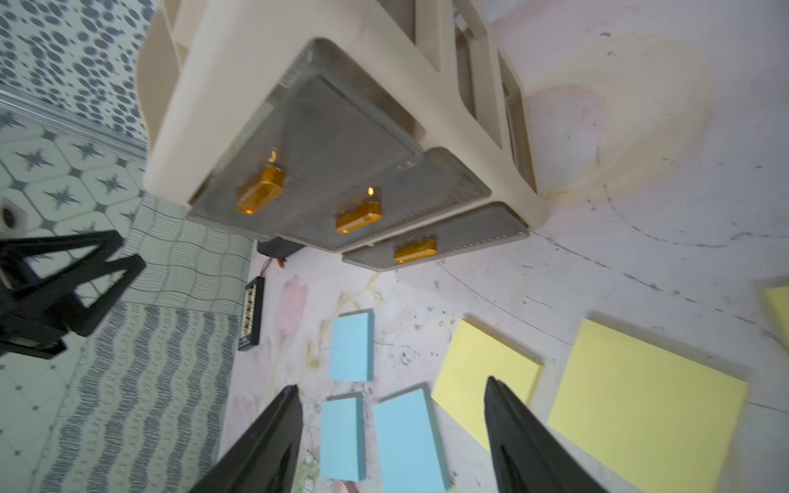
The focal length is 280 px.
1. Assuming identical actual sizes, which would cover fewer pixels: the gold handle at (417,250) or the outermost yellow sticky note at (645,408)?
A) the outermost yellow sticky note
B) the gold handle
B)
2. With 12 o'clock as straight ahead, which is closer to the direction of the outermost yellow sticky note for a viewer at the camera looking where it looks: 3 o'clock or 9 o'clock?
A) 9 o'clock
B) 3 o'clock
B)
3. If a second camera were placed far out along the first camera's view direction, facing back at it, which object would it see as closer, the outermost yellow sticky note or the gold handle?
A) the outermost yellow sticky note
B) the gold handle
B)
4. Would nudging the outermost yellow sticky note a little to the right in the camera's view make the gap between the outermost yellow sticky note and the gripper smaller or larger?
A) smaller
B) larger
B)
